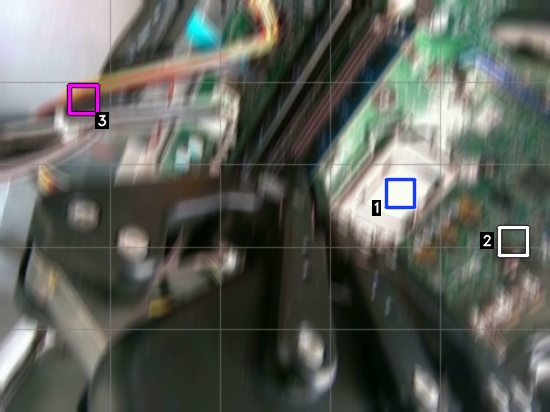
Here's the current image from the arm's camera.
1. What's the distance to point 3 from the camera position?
11.2 cm from the camera.
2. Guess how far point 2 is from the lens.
Close to 21.2 cm.
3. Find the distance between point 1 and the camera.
18.6 cm from the camera.
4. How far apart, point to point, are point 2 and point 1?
That's roughly 9.0 cm.
